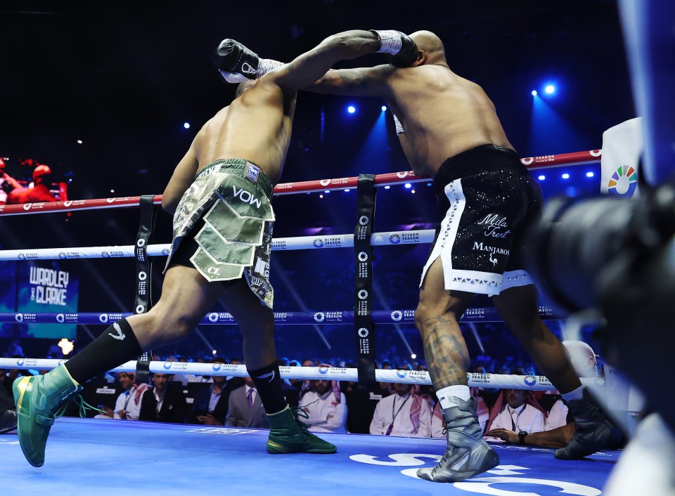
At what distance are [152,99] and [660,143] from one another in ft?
32.8

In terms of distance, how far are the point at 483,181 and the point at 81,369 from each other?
3.80ft

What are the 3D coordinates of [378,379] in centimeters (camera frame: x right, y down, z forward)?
(15, 48, 225)

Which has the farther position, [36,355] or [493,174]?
[36,355]

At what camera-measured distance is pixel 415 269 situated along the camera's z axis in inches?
474

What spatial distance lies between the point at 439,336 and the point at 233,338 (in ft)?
39.0

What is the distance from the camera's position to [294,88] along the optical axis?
6.60 feet

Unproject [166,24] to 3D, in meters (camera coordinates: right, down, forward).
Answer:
(-2.06, -2.71, 7.39)

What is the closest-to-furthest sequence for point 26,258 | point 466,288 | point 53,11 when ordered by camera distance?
point 466,288 < point 26,258 < point 53,11

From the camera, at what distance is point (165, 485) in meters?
1.29

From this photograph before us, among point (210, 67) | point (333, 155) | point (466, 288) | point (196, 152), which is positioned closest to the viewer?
point (466, 288)

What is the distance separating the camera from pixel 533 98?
9414 mm

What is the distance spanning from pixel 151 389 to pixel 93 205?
9.99ft

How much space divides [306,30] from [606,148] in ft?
20.6

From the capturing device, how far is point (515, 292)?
5.77 ft

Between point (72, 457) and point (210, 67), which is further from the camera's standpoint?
point (210, 67)

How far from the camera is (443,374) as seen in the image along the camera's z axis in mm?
1514

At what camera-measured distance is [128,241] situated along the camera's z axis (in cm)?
1199

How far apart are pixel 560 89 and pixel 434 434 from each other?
6.37m

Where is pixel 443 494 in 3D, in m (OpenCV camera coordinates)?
(0.21, 0.49, 1.22)

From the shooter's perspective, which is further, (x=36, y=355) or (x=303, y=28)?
(x=36, y=355)

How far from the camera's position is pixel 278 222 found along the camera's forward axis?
11.6 metres

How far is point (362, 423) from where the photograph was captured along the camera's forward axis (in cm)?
483
